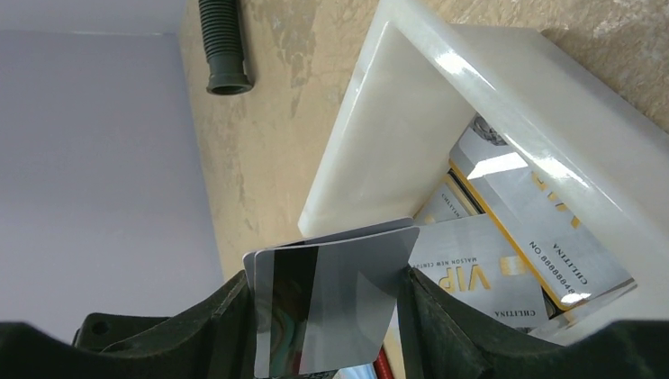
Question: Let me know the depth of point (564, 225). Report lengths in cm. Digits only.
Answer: 15.0

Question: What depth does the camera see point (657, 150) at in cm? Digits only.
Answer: 11.7

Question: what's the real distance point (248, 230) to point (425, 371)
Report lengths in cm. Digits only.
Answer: 55.7

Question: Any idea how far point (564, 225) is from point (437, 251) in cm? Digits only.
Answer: 6.9

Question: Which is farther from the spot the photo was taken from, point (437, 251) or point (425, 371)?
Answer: point (437, 251)

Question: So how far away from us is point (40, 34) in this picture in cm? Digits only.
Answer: 78.4

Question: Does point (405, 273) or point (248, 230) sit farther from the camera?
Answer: point (248, 230)

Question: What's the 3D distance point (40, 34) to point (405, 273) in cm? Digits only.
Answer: 96.5

